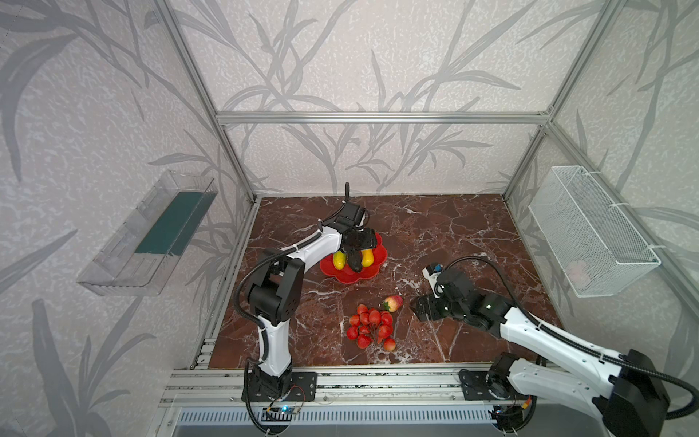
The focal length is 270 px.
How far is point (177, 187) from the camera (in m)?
0.800
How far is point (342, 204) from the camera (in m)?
0.792
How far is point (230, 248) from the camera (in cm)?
110.3
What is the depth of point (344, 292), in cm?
94.2
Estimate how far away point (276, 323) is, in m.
0.529
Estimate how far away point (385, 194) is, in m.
1.267
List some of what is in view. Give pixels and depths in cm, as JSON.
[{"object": "red fake grape bunch", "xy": [368, 326], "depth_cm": 83.4}]
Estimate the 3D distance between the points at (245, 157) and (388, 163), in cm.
59.5
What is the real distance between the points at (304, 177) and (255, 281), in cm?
74.6
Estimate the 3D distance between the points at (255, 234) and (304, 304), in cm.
38.8
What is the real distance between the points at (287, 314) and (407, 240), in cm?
64.6
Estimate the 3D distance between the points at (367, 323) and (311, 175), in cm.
68.2
